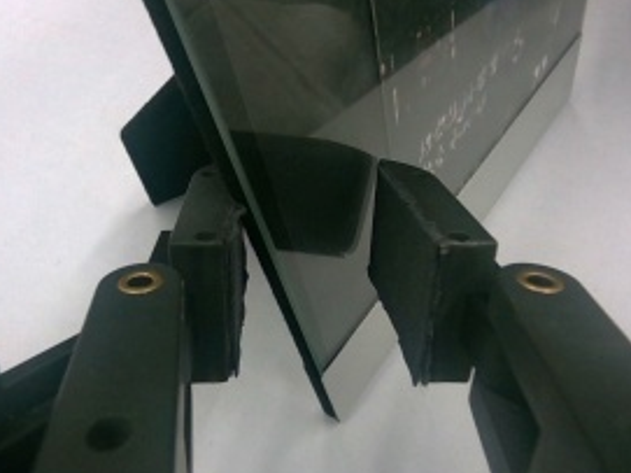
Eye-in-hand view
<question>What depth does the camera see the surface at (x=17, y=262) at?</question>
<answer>6 inches.</answer>
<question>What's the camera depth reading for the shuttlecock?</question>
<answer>No shuttlecock in this image.</answer>
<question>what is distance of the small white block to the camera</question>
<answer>No small white block visible.</answer>
